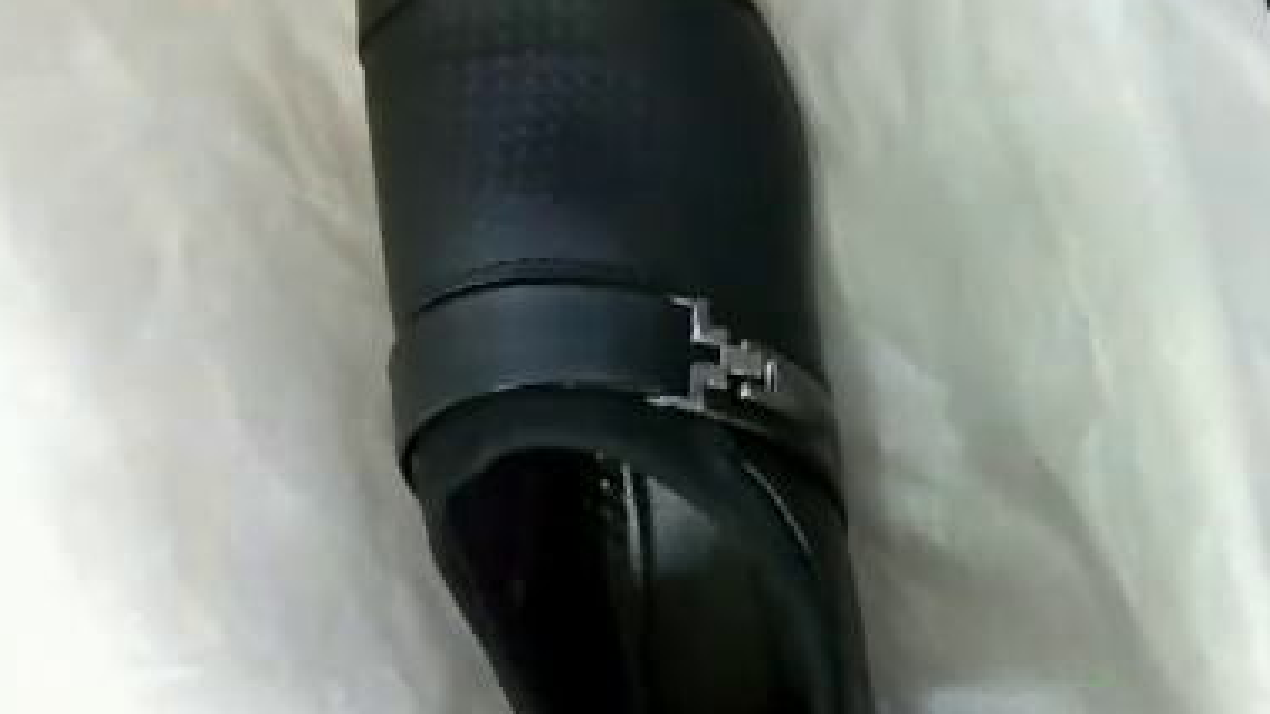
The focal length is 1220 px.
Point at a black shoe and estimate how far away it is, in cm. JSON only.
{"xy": [614, 430], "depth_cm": 20.8}
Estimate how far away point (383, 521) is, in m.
0.255
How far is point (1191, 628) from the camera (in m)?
0.185
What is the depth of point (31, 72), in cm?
20.0
